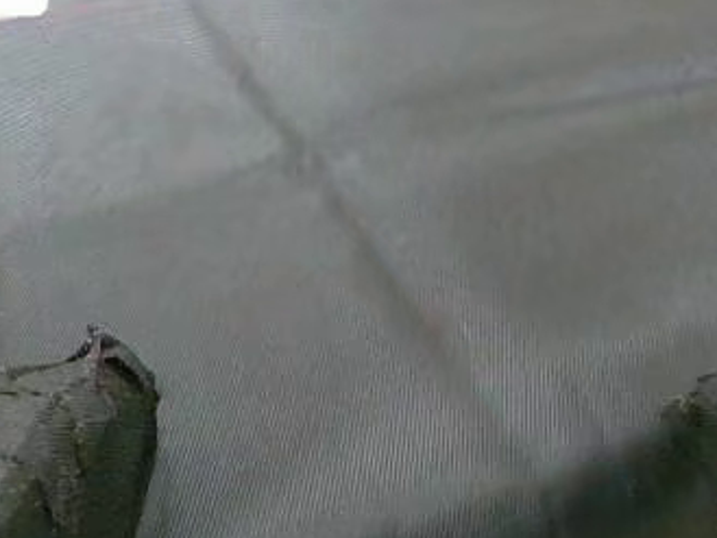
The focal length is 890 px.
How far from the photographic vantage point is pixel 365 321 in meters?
0.135

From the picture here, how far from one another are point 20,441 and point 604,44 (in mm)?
165

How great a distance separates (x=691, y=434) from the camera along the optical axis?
0.119m

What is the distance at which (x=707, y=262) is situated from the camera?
0.147m

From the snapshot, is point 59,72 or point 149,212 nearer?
point 149,212

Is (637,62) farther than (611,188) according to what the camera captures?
Yes

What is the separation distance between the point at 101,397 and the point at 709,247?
0.107m

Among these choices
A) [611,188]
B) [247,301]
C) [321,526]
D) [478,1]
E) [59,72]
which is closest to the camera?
[321,526]

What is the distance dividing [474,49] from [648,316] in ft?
0.281

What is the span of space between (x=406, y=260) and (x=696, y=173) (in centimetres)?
6.2

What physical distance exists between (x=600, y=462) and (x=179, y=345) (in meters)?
0.061

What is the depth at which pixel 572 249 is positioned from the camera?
0.149m

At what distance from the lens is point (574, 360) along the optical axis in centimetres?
13.0

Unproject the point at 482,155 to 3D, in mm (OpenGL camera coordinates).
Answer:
(23, 21, -169)

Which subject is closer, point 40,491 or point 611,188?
point 40,491

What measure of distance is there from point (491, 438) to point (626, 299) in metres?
0.038

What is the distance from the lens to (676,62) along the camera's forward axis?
0.196 meters

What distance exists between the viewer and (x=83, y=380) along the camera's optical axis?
0.088 meters

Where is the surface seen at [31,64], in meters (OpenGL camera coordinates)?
(-0.069, 0.043, -0.189)

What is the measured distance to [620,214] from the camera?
6.15 inches

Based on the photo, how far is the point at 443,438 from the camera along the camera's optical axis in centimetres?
11.8

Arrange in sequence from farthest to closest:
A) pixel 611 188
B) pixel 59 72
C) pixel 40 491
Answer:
1. pixel 59 72
2. pixel 611 188
3. pixel 40 491

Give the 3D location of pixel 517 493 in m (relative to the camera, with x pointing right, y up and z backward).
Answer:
(0.020, -0.029, -0.113)
